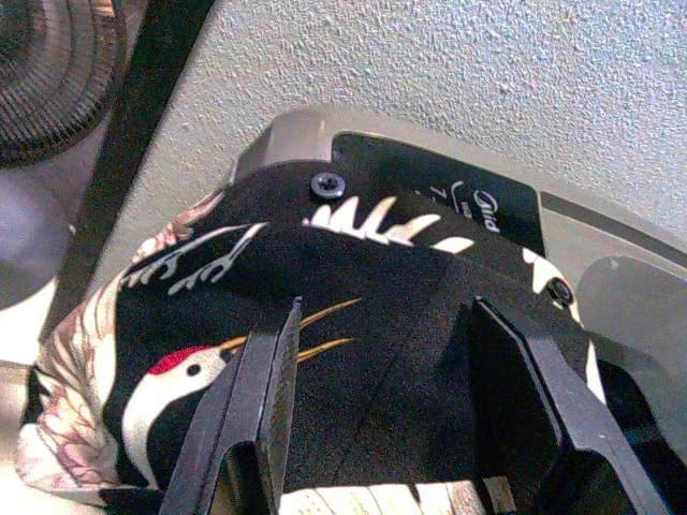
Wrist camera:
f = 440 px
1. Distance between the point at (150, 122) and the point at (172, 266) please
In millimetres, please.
It comes to 261 mm.
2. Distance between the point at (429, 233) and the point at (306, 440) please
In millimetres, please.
It comes to 73 mm.
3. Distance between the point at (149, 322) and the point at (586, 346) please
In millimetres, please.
It comes to 128 mm.
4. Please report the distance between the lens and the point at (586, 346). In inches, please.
4.9 in.
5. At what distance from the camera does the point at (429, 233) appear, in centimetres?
The point at (429, 233) sits about 13.9 cm away.
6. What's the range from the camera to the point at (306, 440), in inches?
3.9 in.
